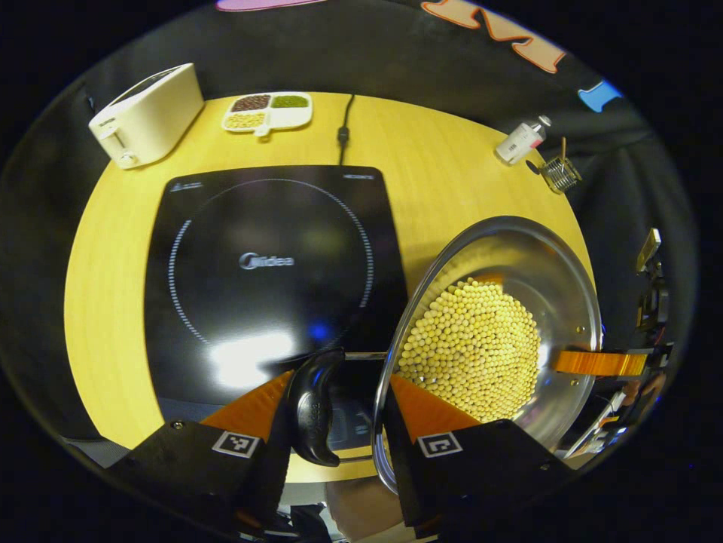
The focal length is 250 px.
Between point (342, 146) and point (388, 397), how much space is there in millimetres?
269

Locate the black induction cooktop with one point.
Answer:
(268, 264)

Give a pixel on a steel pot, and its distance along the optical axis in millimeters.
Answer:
(535, 249), 165 millimeters

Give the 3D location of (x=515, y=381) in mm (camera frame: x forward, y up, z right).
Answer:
(180, -121, 157)

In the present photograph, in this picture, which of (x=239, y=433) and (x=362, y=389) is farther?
(x=362, y=389)

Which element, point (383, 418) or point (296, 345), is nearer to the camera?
point (383, 418)

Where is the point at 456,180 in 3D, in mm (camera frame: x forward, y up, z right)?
(269, 130, 121)

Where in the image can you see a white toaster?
(147,113)

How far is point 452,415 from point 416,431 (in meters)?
0.020

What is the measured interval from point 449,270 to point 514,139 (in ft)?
0.854

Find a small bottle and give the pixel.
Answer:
(522,141)

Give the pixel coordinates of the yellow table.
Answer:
[460, 166]

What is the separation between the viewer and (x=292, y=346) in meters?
0.173

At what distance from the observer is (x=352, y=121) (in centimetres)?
25.7

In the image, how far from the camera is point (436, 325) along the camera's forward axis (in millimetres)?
178

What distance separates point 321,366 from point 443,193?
24.2 cm

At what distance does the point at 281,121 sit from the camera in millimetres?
230

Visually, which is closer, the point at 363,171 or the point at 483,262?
the point at 483,262

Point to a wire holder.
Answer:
(560, 173)

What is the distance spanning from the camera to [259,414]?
81 millimetres

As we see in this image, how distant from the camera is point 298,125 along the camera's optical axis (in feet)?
0.769

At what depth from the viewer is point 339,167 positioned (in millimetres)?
232

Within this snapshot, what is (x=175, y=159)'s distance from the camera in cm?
19.5
